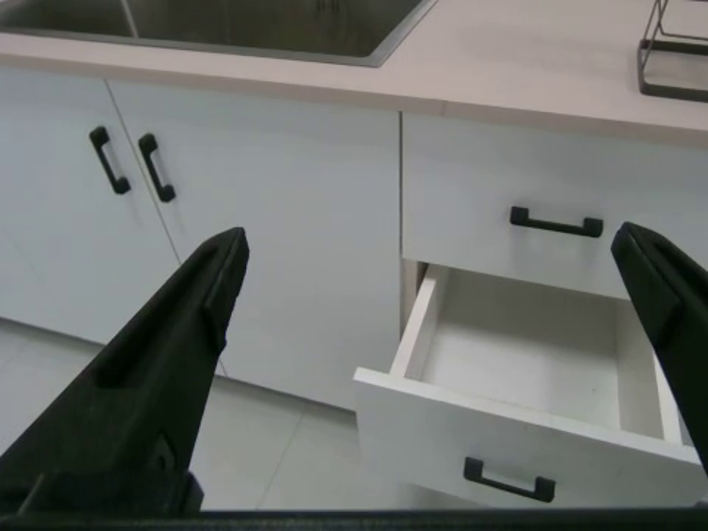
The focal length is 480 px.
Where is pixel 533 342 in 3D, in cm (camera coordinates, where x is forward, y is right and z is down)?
(74.1, 28.3, 12.3)

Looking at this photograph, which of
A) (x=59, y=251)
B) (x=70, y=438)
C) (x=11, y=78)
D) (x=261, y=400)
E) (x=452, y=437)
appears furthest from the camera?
(x=261, y=400)

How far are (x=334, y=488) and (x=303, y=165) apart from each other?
642mm

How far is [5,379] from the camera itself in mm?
1181

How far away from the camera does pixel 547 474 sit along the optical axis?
0.513 m

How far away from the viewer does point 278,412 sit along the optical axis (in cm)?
105.2

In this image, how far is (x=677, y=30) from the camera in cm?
64.9

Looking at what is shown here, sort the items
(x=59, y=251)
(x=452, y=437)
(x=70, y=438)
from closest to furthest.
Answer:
(x=70, y=438) < (x=452, y=437) < (x=59, y=251)

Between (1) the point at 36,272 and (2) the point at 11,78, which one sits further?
(1) the point at 36,272

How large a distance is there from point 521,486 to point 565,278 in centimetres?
25.4

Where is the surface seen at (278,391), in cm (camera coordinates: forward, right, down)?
(108.3, -16.5, 27.9)

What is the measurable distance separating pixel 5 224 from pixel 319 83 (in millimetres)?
711

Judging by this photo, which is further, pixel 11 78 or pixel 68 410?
pixel 11 78

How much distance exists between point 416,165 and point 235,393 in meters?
0.745

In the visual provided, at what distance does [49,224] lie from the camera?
876mm

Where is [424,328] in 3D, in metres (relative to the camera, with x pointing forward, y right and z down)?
(0.654, 0.096, 0.086)

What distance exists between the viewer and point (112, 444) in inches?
2.85

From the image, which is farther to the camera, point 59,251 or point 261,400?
point 261,400

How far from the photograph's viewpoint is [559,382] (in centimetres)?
68.7

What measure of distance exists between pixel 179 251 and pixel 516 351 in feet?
1.823

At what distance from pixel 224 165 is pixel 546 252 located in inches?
16.68

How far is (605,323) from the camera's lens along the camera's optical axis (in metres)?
0.752

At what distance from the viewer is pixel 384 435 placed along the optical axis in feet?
1.886
